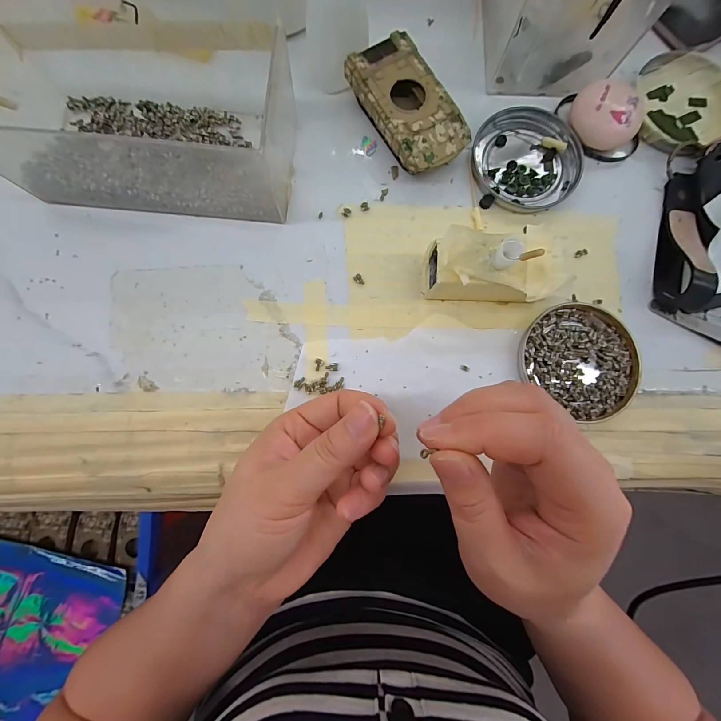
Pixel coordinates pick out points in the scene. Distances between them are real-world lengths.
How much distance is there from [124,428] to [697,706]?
0.426 m

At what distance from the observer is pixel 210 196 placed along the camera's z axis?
9.25 inches

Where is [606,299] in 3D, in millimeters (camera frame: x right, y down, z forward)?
(176, -44, 241)

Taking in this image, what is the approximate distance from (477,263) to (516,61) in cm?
15.7

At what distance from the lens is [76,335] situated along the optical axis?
0.229m

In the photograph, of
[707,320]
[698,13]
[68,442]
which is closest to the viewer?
[68,442]

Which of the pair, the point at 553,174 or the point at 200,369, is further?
the point at 553,174

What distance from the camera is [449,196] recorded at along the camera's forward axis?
0.248m

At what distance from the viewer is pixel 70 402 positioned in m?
0.218

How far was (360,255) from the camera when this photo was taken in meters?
0.239

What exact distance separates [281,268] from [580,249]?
8.48 inches

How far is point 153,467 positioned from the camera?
0.693ft

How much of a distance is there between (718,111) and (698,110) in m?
0.012

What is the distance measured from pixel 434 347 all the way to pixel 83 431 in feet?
0.764

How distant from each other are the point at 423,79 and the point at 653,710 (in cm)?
43.6

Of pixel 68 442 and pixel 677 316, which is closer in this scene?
pixel 68 442

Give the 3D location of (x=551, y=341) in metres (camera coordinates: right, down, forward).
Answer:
(0.129, -0.013, 0.228)

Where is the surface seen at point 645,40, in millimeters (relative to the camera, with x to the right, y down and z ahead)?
(225, -253, 266)

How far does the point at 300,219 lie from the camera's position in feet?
0.795

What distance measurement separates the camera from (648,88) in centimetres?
26.2

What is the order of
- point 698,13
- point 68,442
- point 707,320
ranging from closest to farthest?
point 68,442
point 707,320
point 698,13

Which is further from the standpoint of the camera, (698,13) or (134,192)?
(698,13)

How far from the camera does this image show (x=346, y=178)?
0.808 ft
